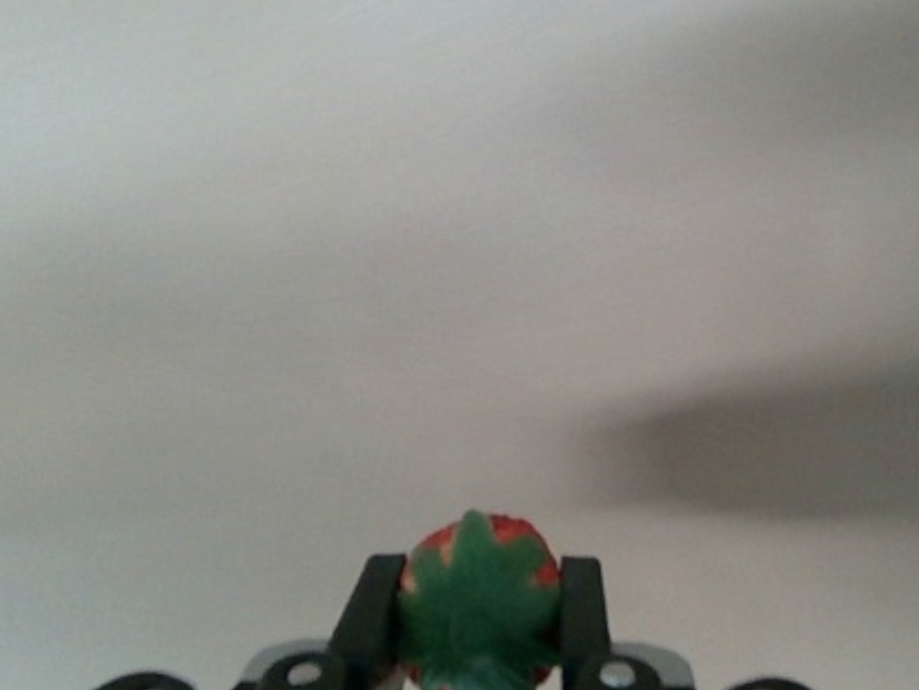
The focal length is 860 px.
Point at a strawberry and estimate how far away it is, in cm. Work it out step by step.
Position in the image: (477, 597)
Edge pixels: (399, 608), (556, 613)
Apparent size = sqrt((556 - 399)^2 + (613 - 608)^2) = 157 px
True size: about 2.5 cm
Depth = focal length * true size / apparent size = 860 * 2.5 / 157 = 13.7 cm
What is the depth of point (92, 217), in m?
0.239
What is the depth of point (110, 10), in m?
0.216
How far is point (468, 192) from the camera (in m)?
0.205
